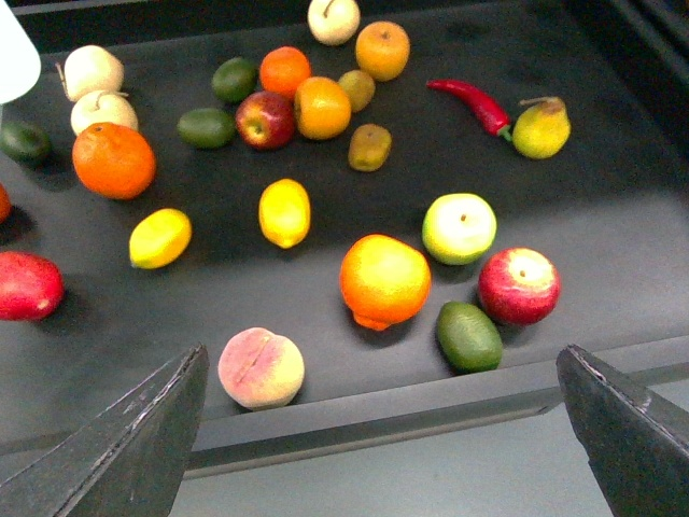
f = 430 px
Width of the lemon located at (283, 211) greater than 110 mm? No
Would the large orange-yellow fruit located at (383, 279) go between two walls 70 mm apart? No
Tell me which of the large orange-yellow fruit located at (383, 279) and the lemon located at (283, 211) sits nearer to the lens. Answer in a sentence. The large orange-yellow fruit sits closer.
